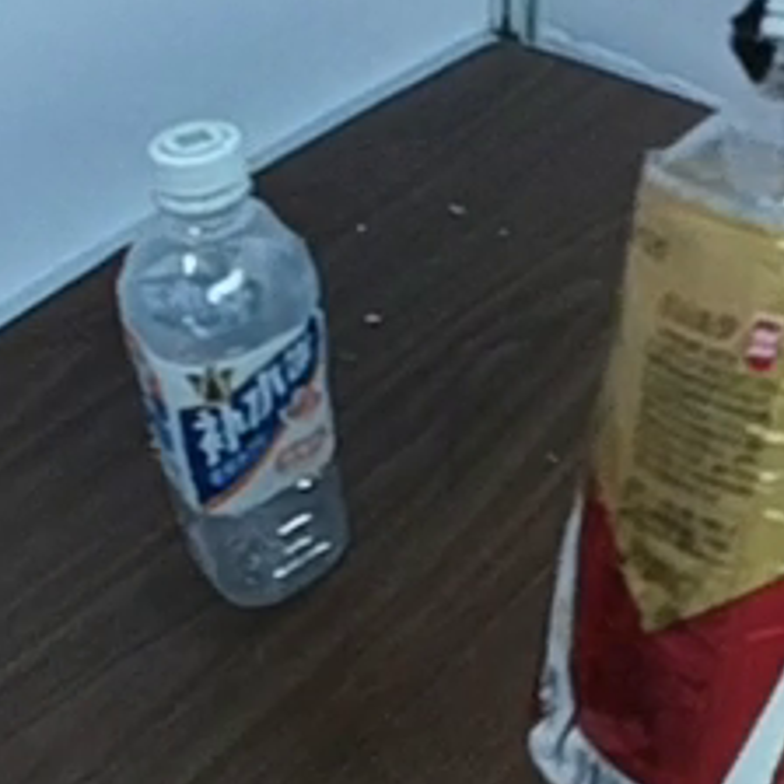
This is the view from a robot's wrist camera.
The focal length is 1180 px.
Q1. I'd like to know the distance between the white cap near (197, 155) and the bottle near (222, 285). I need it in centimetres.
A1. 4.4

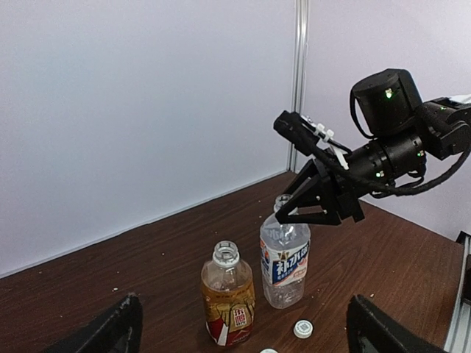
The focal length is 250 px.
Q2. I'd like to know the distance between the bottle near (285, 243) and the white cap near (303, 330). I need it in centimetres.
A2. 16.7

